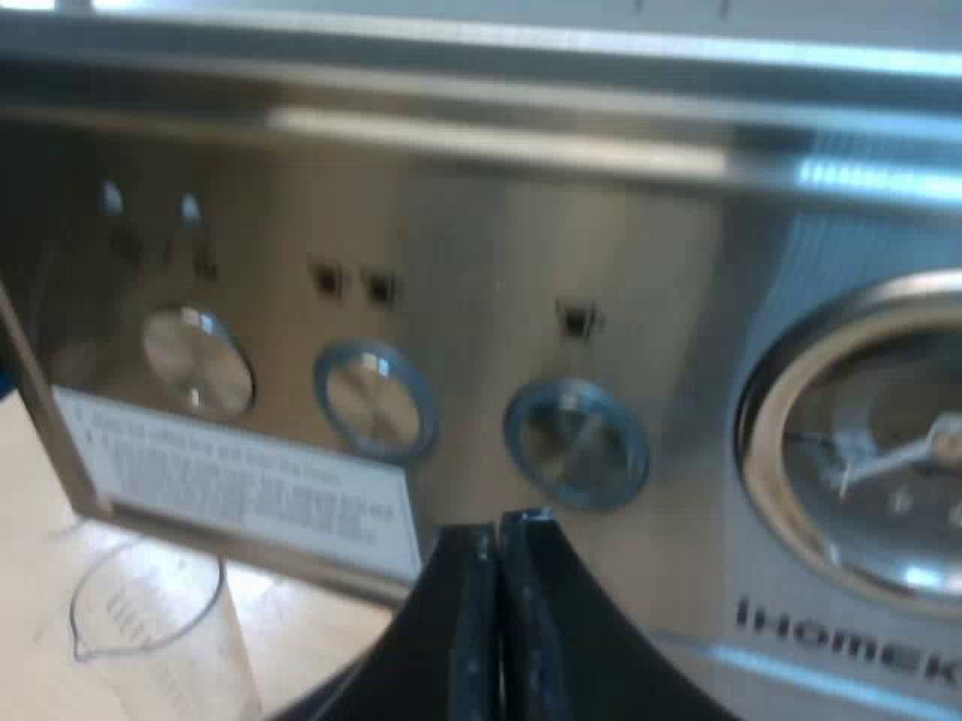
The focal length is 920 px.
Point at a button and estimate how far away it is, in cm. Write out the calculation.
Pixel: (191, 352)
Opposite edges: (152, 313), (246, 408)
Size in pixels = √((246 - 152)² + (408 - 313)²) = 134 px
Actual size ≈ 2.0 cm
Depth = focal length × actual size / size in pixels = 920 × 2.0 / 134 = 13.7 cm
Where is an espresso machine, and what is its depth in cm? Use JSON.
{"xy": [535, 314], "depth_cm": 11.5}
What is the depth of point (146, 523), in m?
0.180
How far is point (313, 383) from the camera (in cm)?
13.9
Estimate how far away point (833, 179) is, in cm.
9.2
